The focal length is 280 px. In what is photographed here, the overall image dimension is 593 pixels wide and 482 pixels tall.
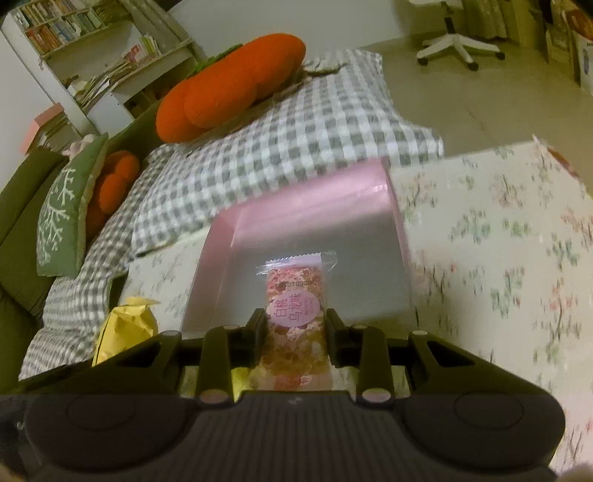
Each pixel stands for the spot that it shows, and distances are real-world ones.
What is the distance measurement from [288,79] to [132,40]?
1946mm

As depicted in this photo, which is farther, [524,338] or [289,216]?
[289,216]

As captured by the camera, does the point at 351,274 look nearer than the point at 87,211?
Yes

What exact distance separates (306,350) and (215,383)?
7.1 cm

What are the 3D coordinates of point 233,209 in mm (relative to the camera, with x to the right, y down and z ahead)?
(-92, -65, 410)

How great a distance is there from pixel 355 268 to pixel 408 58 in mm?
1851

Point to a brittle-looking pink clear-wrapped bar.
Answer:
(296,311)

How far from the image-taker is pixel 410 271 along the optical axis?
0.259 metres

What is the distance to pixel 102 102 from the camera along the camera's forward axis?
99.8 cm

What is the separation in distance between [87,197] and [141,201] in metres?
0.159

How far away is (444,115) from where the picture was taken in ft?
3.025

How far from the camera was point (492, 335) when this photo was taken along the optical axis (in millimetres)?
184

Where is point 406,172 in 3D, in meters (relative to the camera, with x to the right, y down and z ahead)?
(0.151, -0.106, 0.340)

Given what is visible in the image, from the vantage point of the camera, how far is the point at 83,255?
0.543 m

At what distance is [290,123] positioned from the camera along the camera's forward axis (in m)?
0.414

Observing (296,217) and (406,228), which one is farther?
(296,217)

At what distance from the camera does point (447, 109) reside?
0.940 metres

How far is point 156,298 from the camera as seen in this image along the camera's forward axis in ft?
1.404
